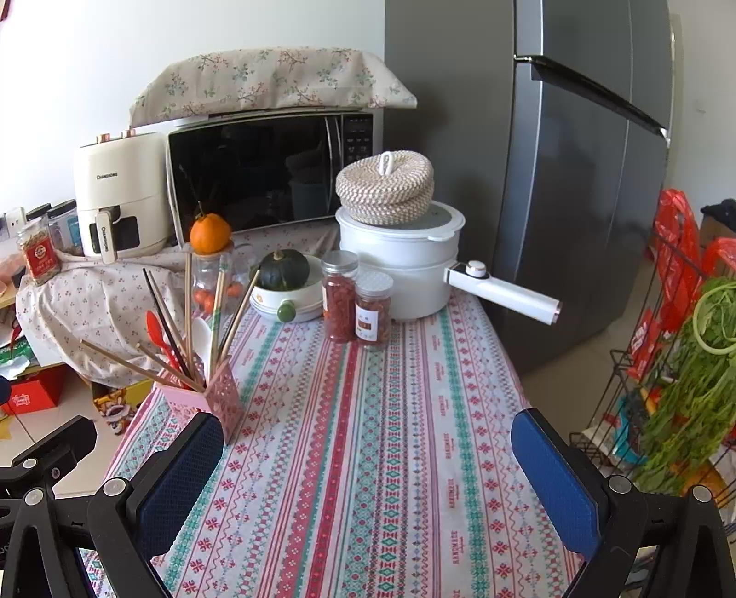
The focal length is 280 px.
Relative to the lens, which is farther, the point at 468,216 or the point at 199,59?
the point at 468,216

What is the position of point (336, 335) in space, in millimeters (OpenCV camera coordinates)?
(-56, 45, 574)

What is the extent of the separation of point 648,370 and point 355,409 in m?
0.40

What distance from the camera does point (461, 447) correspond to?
395 mm

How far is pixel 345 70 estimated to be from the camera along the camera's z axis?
1.907 feet

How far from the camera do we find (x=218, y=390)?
1.203ft

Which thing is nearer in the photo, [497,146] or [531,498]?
[531,498]

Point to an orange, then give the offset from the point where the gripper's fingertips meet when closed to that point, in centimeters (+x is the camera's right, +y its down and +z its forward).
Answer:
[210,233], offset (-29.2, -17.5, 43.0)

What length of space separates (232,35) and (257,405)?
39.15 inches

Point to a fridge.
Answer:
(574, 161)

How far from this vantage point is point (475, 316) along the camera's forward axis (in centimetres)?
65.1

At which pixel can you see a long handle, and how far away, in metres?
[510, 295], 0.528 metres

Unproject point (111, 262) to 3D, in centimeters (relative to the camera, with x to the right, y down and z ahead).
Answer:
(-55.9, -10.0, 56.9)

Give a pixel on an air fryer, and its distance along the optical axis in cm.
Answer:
(120, 197), 56.3 cm

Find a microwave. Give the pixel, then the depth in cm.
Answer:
[271, 170], 65.6 cm

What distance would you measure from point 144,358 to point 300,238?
49.5 cm

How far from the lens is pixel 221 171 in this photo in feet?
1.99

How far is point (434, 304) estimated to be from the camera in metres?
0.63

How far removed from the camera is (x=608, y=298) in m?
1.02

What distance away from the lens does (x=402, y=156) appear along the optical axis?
56.2 cm

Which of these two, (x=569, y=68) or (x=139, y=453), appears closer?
(x=139, y=453)

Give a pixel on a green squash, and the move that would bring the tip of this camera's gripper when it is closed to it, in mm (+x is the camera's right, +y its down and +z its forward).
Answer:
(285,285), offset (-153, -78, 466)

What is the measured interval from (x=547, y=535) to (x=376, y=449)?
23.7 centimetres
